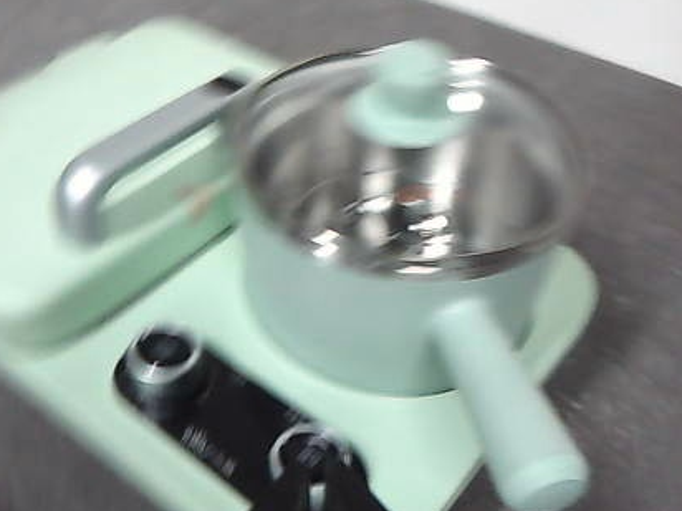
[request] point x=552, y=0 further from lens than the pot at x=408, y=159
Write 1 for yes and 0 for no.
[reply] 1
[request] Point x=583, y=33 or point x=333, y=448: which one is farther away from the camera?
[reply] Point x=583, y=33
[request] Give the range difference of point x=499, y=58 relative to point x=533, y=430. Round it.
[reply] 0.44 meters
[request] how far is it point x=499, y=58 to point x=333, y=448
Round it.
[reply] 0.50 meters
